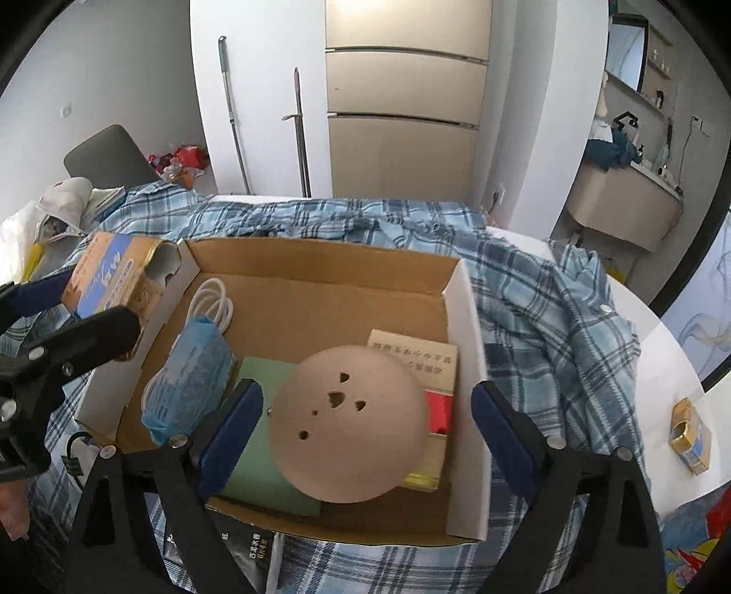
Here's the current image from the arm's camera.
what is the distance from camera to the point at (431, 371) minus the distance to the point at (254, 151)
-49.0 inches
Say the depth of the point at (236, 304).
8.5 inches
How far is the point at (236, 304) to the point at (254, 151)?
62.7 inches
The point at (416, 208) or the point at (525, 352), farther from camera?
The point at (416, 208)
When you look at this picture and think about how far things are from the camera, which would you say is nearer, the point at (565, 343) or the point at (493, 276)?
The point at (565, 343)
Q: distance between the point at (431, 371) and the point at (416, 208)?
8.8 inches
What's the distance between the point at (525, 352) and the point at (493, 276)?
3.0 inches
